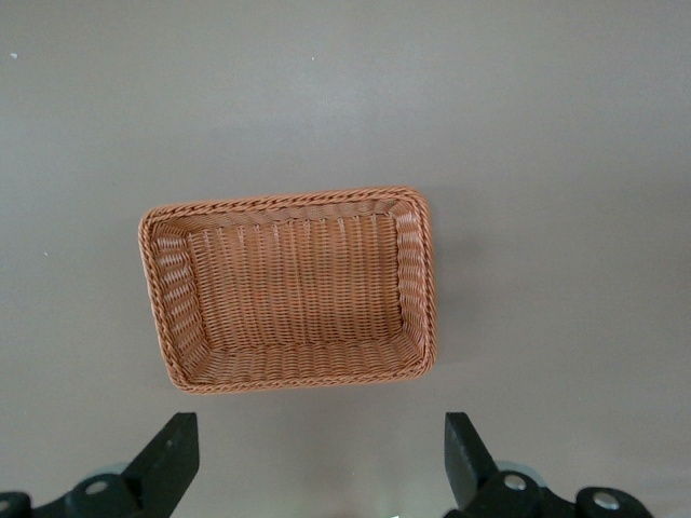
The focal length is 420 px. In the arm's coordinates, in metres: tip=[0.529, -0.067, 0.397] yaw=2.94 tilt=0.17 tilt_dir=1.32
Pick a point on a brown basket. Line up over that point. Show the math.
Brown basket: pixel (296, 290)
Where the gripper would land: (343, 235)
Gap right in the picture: about -0.064 m
Gap up in the picture: about -0.074 m
Picture right, in the arm's axes = (cos(yaw), sin(yaw)) = (cos(2.94), sin(2.94)) = (-0.980, 0.200)
Picture up, in the arm's axes = (-sin(yaw), cos(yaw)) = (-0.200, -0.980)
Move = gap right * picture right + gap up * picture up = -0.064 * (-0.980, 0.200) + (-0.074) * (-0.200, -0.980) = (0.078, 0.060) m
Goal = tip + move = (0.529, -0.067) + (0.078, 0.060) = (0.607, -0.007) m
Length of the move = sqrt(0.078^2 + 0.060^2) = 0.098 m
Lined up already (within 0.02 m)? 0.098 >= 0.02, so no
